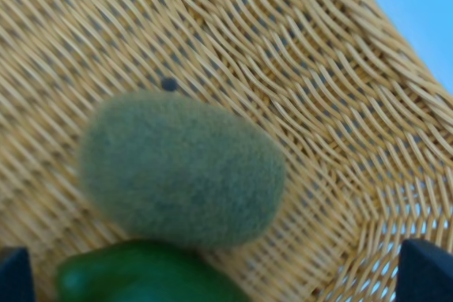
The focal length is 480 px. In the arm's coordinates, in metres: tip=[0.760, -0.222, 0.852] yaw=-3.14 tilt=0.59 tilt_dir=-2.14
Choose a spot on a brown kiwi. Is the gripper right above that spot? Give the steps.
Brown kiwi: at (185, 168)
Going straight down, the gripper lands at: (161, 247)
Error right in the image ≈ 0.006 m
Error up in the image ≈ 0.026 m
Image right, in the arm's axes = (cos(yaw), sin(yaw)) = (cos(-3.14), sin(-3.14)) = (-1.000, -0.002)
Image up, in the arm's axes = (-sin(yaw), cos(yaw)) = (0.002, -1.000)
Move = error right × image right + error up × image up = 0.006 × (-1.000, -0.002) + 0.026 × (0.002, -1.000) = (-0.006, -0.026) m
New position = tip + move = (0.760, -0.222) + (-0.006, -0.026) = (0.754, -0.248) m
Length of the move = √((-0.006)² + (-0.026)²) = 0.027 m
Lined up (within 0.02 m)? 0.027 ≥ 0.02, so no
